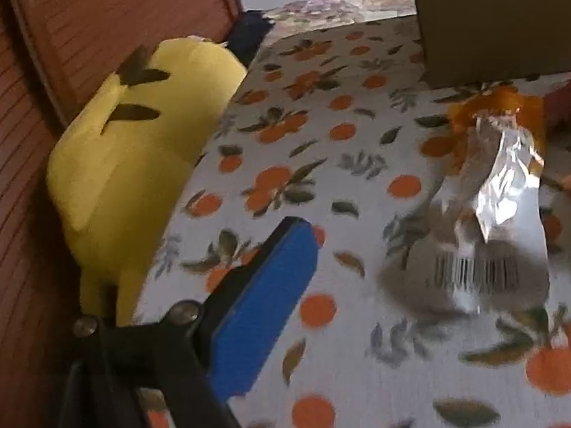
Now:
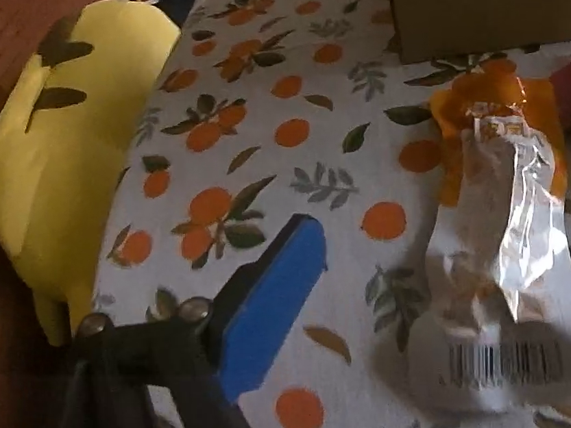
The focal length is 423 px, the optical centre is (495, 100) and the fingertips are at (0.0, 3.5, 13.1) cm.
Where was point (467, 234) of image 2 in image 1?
[461, 189]
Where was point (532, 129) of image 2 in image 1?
[520, 126]
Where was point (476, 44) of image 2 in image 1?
[489, 75]
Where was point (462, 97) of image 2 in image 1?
[472, 108]
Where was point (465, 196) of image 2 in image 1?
[465, 169]
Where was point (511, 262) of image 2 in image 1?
[487, 202]
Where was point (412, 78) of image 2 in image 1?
[438, 98]
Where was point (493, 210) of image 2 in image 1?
[481, 172]
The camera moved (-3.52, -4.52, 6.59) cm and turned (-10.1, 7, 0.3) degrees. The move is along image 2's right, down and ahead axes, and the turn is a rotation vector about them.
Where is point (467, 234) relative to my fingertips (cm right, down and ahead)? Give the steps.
Match in image 1: (461, 189)
Lens distortion: small
Without the rotation = (461, 189) rotated by (10.1, -7, -0.3) degrees = (410, 114)
Parallax in y = 114 - 234 = -120 px
Pixels from centre = 114 - 100 = 14 px
Depth = (focal length · move down - pixels from centre · move ahead) / parallax = (423 · (-4.52) - 14 · 6.59) / (-120) = (-1911.96 - 92.26) / (-120) = -2004.22 / (-120) = 16.7 cm
Right of the camera ≈ -1.2 cm
Down from the camera ≈ 5.5 cm
Offset = (right, down, depth) - fingertips = (-1.2, 5.5, 16.7) - (0.0, 3.5, 13.1) = (-1.2, 2.0, 3.6) cm
Would the fingertips close on that exact spot? no
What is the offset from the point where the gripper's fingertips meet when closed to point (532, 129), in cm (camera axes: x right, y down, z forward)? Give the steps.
Match in image 1: (520, 126)
Lens distortion: small
Without the rotation = (520, 126) rotated by (10.1, -7, -0.3) degrees = (468, 51)
Parallax in y = 51 - 129 = -78 px
Pixels from centre = 51 - 100 = -49 px
Depth = (focal length · move down - pixels from centre · move ahead) / parallax = (423 · (-4.52) - (-49) · 6.59) / (-78) = (-1911.96 - (-322.91)) / (-78) = -1589.05 / (-78) = 20.4 cm
Right of the camera = (x - centre x) · depth / focal length = (532 - 495) · 20.4 / 423 = 1.8 cm
Down from the camera = (y - centre y) · depth / focal length = (129 - 100) · 20.4 / 423 = 1.4 cm
Offset = (right, down, depth) - fingertips = (1.8, 1.4, 20.4) - (0.0, 3.5, 13.1) = (1.8, -2.1, 7.3) cm
Would the fingertips close on that exact spot? no
